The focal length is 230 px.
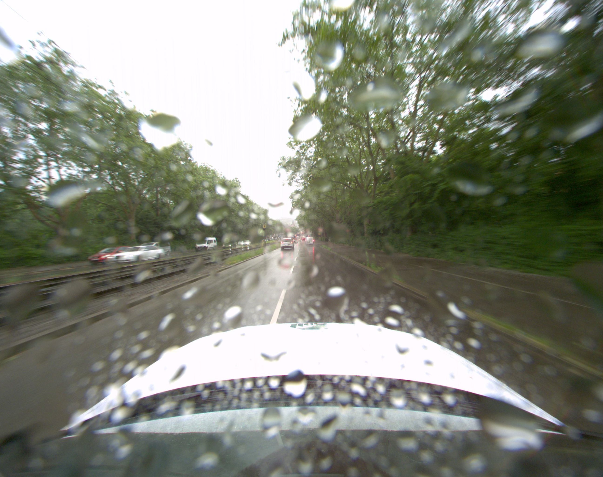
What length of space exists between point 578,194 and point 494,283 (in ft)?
14.1

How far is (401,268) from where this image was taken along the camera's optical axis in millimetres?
9826

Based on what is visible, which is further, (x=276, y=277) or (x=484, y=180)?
(x=484, y=180)

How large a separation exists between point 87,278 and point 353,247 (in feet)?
75.1

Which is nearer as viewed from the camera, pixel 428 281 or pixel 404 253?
pixel 428 281

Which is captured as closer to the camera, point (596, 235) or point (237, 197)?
point (596, 235)

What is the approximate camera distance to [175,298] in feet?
19.7

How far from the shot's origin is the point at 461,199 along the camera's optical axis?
11.9 meters

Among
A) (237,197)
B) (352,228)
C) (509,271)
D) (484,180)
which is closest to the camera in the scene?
(509,271)

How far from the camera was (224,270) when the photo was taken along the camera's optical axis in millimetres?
11177

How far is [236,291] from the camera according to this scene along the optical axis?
22.1ft

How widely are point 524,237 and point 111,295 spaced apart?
12.9 m

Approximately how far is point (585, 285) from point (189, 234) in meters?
51.7

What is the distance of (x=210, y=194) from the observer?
52700 millimetres

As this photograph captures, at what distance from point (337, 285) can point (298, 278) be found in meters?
1.90

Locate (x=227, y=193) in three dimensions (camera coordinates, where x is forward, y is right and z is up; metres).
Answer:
(54.24, -18.70, 10.23)

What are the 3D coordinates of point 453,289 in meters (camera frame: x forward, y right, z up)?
(5.87, 3.84, -1.34)

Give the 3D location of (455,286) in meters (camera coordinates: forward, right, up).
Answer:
(6.12, 4.06, -1.32)

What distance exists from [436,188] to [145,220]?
3998 cm

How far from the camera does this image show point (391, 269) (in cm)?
956

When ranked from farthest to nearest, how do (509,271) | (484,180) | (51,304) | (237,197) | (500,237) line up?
(237,197) > (484,180) > (500,237) > (509,271) > (51,304)

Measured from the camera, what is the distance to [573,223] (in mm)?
6593

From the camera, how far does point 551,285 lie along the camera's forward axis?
18.3 ft
